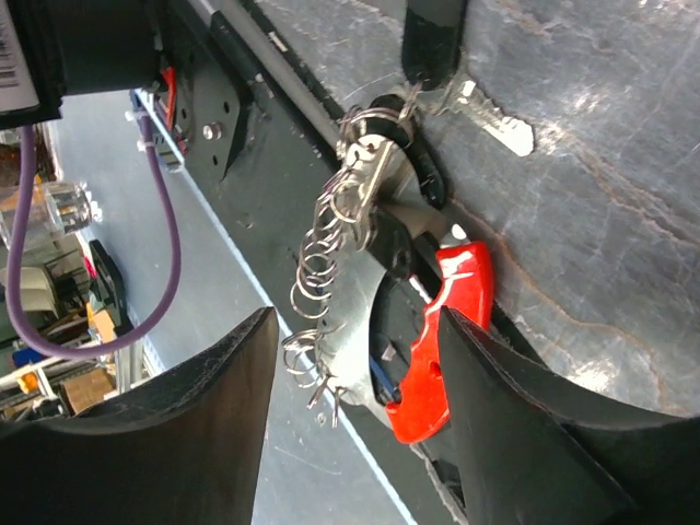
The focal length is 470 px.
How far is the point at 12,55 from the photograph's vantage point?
0.726ft

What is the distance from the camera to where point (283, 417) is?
0.352 m

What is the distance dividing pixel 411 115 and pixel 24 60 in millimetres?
191

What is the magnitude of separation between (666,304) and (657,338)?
11 mm

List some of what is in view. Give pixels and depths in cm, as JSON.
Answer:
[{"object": "silvery blade", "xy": [492, 115], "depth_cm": 14.7}]

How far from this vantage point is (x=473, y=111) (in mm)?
151

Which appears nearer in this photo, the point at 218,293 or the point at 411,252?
the point at 411,252

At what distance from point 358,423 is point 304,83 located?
183 millimetres

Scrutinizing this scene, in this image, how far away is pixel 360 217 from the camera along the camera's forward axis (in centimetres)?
18.6

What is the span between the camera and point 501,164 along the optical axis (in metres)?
0.150

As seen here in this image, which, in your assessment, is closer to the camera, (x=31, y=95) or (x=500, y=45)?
(x=500, y=45)

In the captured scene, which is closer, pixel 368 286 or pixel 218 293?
pixel 368 286

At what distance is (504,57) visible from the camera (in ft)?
0.451

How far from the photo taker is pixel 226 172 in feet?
0.929

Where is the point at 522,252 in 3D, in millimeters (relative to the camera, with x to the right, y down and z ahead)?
(57, -3, 155)

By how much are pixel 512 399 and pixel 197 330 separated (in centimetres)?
40.8

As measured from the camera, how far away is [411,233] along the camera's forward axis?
17.9 cm

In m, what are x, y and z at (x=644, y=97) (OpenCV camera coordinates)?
(0.073, -0.041, 0.114)
